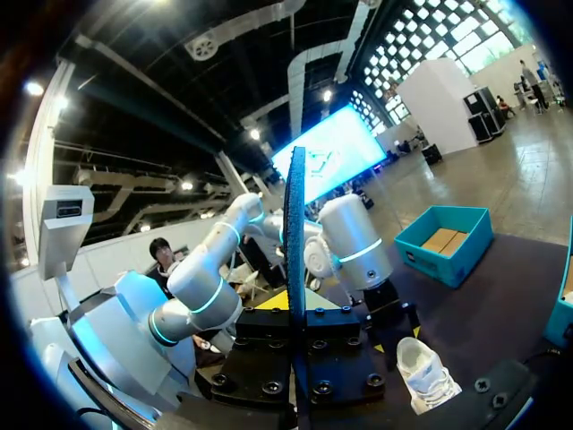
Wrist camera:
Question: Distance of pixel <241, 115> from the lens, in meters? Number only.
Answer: 5.339

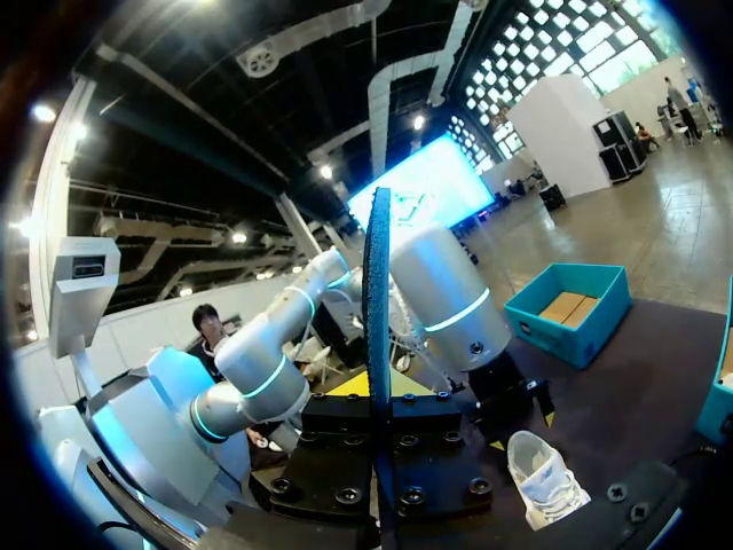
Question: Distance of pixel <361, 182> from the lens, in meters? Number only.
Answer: 7.228

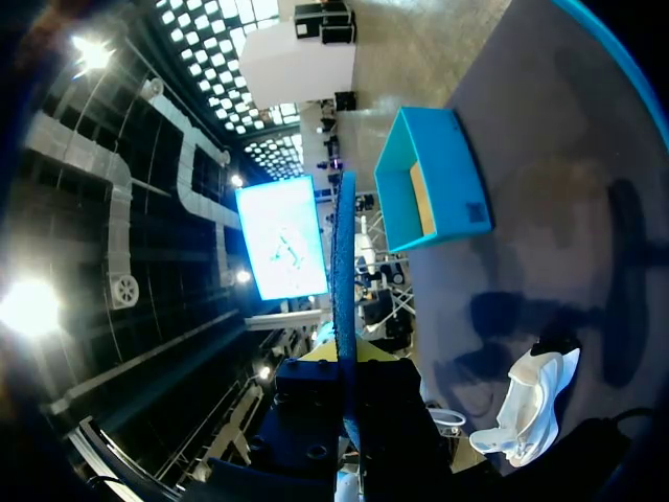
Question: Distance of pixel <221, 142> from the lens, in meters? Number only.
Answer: 5.513

